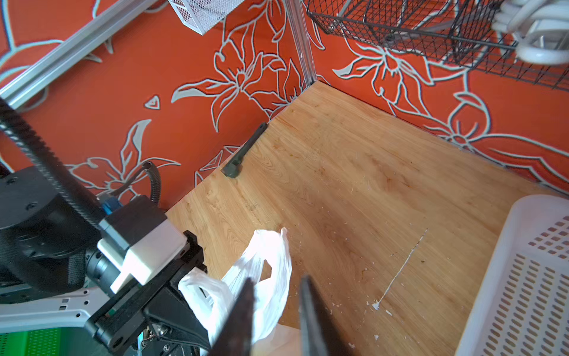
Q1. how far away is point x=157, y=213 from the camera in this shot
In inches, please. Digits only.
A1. 5.6

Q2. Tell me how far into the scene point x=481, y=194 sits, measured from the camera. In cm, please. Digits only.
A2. 39.1

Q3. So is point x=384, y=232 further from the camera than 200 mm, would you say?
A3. yes

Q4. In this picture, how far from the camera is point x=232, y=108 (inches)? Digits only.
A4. 27.1

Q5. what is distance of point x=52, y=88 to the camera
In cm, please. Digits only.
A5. 43.1

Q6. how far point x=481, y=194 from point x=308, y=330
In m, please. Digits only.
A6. 0.500

